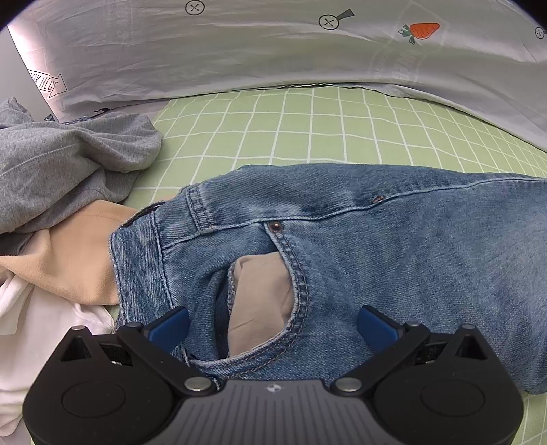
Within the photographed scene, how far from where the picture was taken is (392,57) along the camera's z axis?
26.5 cm

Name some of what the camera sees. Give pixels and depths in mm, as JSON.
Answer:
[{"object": "green checked bed", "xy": [291, 123], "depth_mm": 273}, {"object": "carrot-print pillow", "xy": [239, 51], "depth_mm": 285}]

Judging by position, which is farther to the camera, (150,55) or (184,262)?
(150,55)

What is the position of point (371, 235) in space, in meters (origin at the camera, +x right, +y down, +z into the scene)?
(0.064, -0.010, 0.158)

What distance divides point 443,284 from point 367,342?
0.067 metres

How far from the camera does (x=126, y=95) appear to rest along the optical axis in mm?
352

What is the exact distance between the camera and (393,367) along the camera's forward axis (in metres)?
0.066

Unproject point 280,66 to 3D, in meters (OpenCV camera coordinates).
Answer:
(0.011, -0.268, 0.305)

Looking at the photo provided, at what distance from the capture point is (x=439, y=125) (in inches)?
10.53

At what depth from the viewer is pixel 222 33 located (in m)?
0.258

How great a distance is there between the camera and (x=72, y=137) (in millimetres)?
142

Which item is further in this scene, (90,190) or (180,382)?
(90,190)

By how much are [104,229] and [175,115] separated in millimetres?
215

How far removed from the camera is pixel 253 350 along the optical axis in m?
0.121

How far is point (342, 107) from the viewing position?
28.7 cm

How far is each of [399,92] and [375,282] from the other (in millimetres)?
333

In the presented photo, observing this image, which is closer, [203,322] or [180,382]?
[180,382]

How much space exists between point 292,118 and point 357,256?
207 mm
